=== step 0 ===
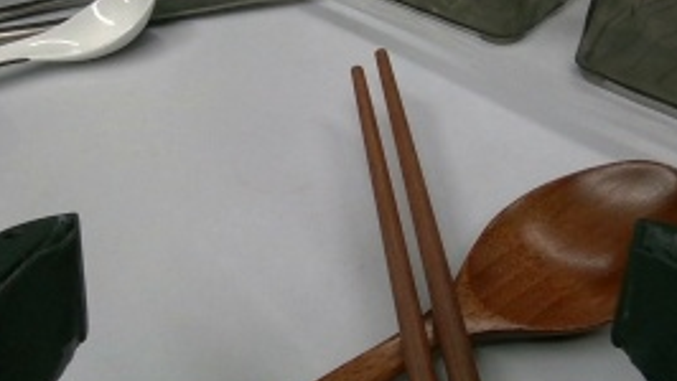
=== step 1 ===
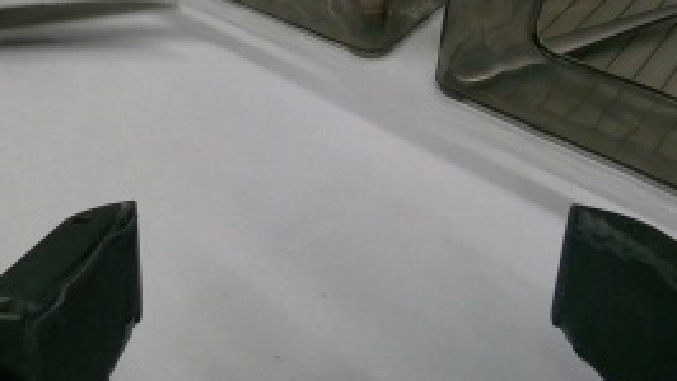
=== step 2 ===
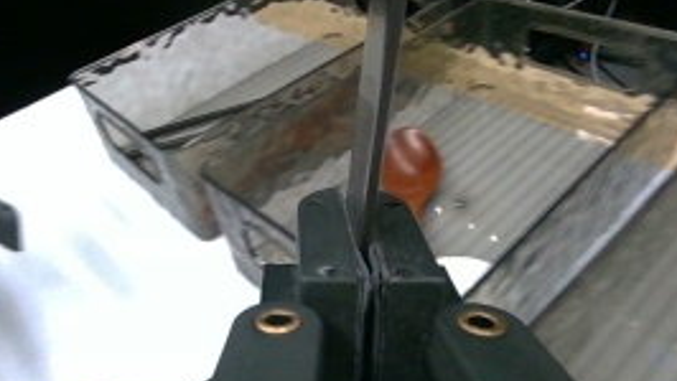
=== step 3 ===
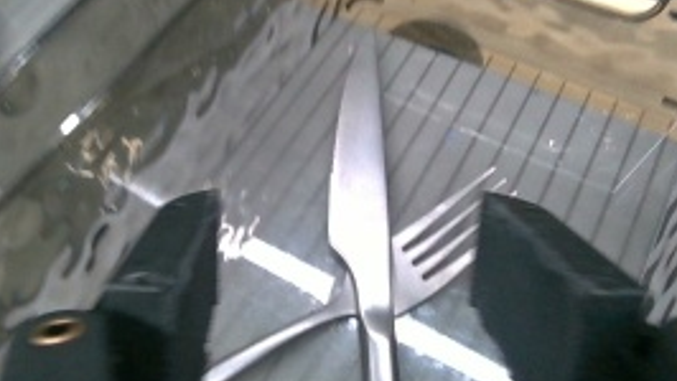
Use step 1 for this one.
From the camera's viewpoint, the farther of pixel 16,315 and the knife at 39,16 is the knife at 39,16.
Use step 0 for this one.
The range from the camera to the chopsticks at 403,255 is 0.145 m.
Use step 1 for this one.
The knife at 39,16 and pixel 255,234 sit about 0.176 m from each other.
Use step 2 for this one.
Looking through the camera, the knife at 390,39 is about 0.077 m away.
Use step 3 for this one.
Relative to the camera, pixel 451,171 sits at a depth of 0.209 m.
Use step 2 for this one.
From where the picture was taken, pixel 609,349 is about 0.271 m away.
